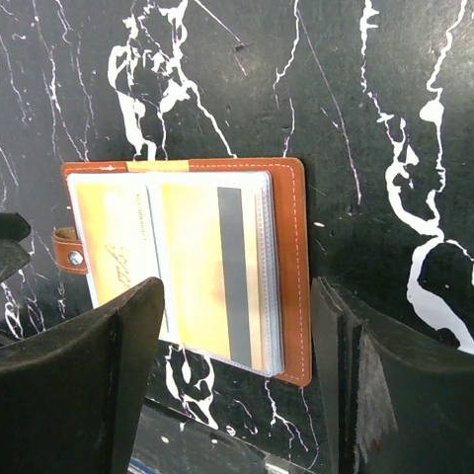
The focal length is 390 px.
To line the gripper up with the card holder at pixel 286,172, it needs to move 2cm to the right.
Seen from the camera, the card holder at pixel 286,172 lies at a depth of 15cm.
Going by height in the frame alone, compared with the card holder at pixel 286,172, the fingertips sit lower.
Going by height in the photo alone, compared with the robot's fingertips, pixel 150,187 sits higher.
